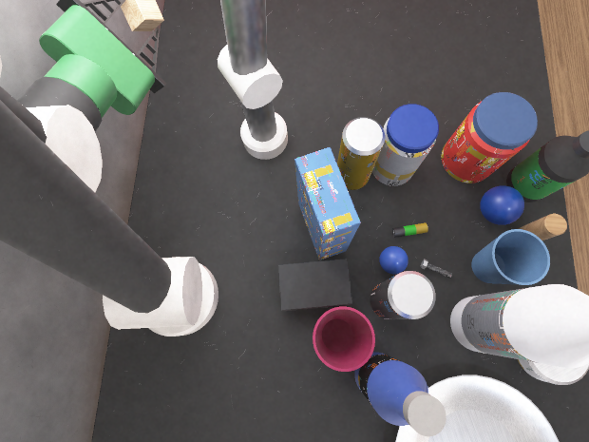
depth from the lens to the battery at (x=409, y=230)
about 0.554 m
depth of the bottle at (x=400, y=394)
about 0.331 m
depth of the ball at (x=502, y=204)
about 0.519 m
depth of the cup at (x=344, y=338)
about 0.528 m
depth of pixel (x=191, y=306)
about 0.452 m
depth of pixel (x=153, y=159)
about 0.615 m
